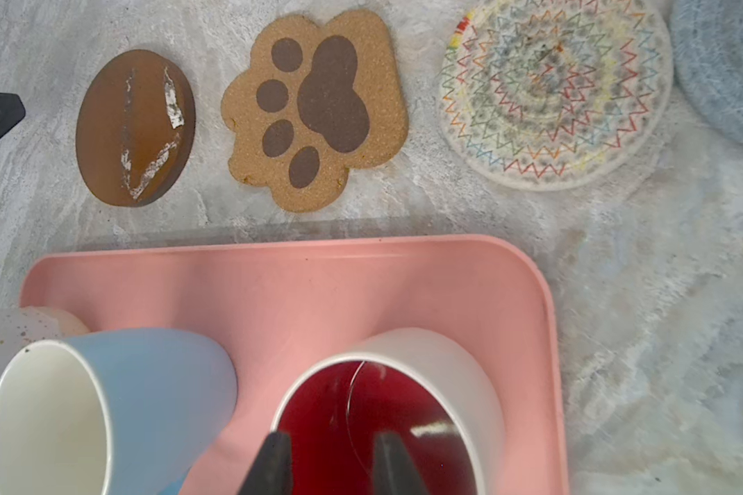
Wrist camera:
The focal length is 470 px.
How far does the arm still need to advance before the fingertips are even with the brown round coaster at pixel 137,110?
0.274 meters
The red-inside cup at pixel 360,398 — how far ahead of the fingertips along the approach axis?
0.112 meters
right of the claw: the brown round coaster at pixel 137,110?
nope
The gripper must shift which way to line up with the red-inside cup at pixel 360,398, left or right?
right
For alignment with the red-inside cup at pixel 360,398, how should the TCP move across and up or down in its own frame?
0.010 meters to the right, 0.112 meters down
